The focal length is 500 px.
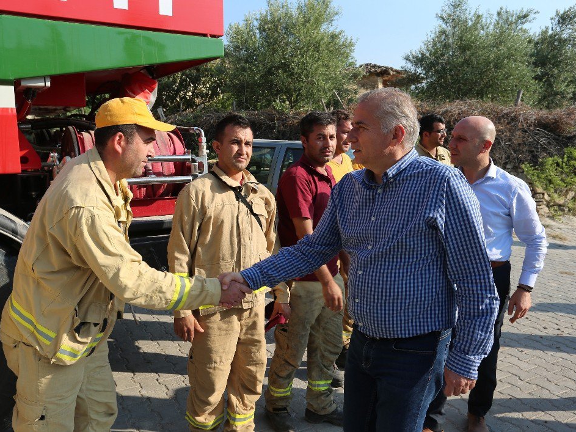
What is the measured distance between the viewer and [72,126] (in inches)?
142

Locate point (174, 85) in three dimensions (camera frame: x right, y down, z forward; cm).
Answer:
(-527, -609, 2331)

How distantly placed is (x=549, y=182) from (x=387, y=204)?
11.9m

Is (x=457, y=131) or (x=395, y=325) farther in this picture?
(x=457, y=131)

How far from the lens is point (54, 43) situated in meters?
2.98

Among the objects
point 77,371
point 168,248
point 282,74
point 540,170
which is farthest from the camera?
point 282,74

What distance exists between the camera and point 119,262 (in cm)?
205

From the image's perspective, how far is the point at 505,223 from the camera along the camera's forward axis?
3.17 m

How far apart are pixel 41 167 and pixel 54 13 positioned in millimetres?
961

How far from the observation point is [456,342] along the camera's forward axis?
197 centimetres

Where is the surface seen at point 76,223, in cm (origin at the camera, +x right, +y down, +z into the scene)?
(-86, 3, 202)

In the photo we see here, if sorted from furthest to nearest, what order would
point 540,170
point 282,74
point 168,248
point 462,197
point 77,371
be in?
1. point 282,74
2. point 540,170
3. point 168,248
4. point 77,371
5. point 462,197

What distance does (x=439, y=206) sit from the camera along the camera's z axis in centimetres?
193

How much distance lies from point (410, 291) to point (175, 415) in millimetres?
2263

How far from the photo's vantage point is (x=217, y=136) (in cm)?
311

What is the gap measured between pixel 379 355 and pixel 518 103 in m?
12.4

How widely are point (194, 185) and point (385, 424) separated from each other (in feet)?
5.41

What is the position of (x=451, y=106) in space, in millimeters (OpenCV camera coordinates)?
(4059, -2737, 12496)

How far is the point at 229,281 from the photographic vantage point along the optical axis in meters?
2.48

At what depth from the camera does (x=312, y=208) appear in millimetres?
3409

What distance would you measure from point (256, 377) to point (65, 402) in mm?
1148

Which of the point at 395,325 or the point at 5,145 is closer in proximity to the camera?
the point at 395,325

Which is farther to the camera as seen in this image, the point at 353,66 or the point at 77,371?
the point at 353,66
